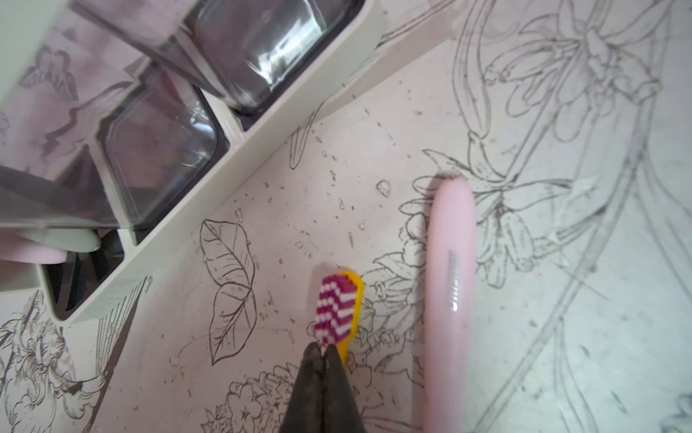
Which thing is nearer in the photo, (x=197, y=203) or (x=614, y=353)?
(x=614, y=353)

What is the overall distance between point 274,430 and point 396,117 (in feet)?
0.44

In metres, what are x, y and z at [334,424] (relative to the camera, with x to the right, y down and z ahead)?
(-0.003, 0.044, 0.062)

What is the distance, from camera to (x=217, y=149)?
112 mm

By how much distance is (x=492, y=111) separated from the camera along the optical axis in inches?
3.91

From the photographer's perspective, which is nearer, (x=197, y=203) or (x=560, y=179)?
(x=560, y=179)

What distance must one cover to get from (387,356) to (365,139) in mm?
81

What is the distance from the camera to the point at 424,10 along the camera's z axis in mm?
108

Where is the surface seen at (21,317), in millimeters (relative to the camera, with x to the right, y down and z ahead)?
(-234, 69, 172)

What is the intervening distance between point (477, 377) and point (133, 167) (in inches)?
5.92

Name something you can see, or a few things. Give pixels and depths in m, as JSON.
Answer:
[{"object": "pink handle", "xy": [449, 283], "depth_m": 0.095}, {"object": "toothbrush holder", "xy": [187, 214], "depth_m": 0.121}]

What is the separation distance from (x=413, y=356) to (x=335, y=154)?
0.08 metres

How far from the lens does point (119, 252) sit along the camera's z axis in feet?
0.42

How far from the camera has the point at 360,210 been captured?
0.11 metres

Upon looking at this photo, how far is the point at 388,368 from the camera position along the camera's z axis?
0.10 m

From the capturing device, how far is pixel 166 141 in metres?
0.10

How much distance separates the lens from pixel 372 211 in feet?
0.36
